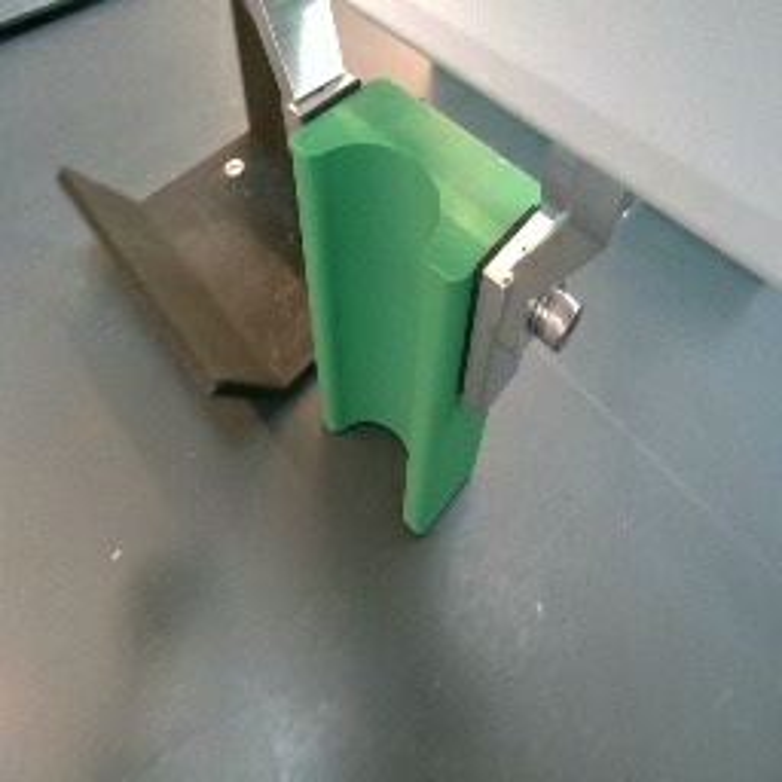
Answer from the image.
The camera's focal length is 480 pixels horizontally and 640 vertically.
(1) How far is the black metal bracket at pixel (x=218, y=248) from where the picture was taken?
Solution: 23.4 centimetres
